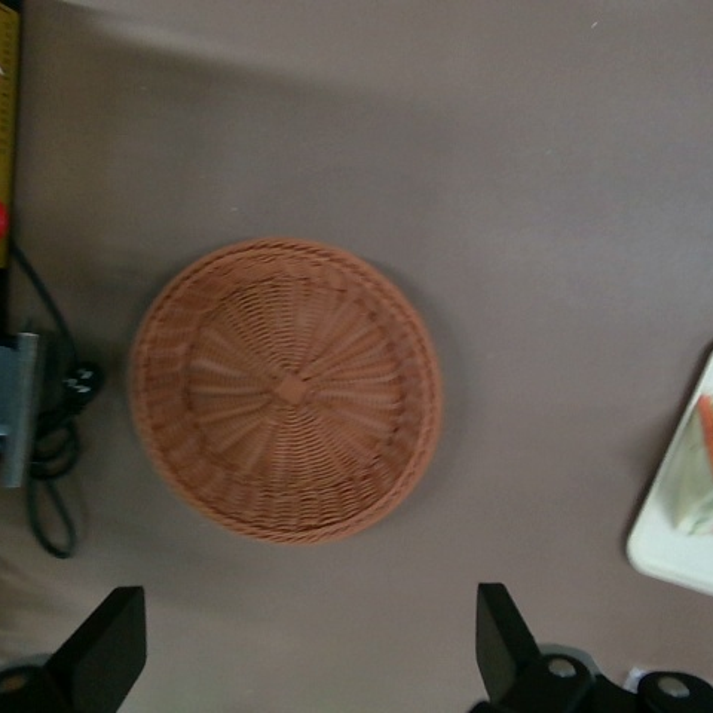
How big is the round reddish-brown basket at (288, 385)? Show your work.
Real size: about 29.0 cm
Edges: (131, 390), (440, 390)
Size in the image = 440 - 131 = 309 px
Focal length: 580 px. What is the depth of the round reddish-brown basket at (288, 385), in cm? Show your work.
Depth = focal length * real size / size in the image = 580 * 29.0 / 309 = 54.4 cm
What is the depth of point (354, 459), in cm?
58.3
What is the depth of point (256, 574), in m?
0.633
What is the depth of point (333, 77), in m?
0.527
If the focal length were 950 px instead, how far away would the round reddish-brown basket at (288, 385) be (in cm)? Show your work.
Depth = focal length * real size / size in the image = 950 * 29.0 / 309 = 89.2 cm
